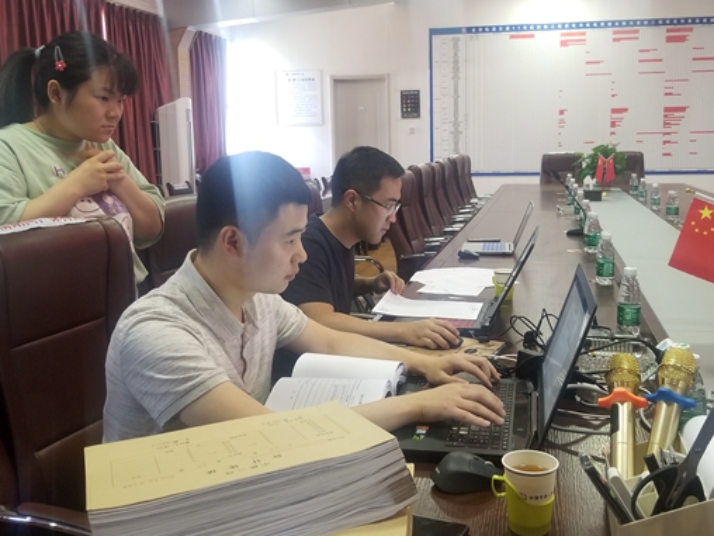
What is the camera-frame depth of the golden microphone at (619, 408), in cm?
101.8
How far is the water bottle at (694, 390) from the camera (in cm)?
126.9
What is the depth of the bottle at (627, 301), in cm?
196.2
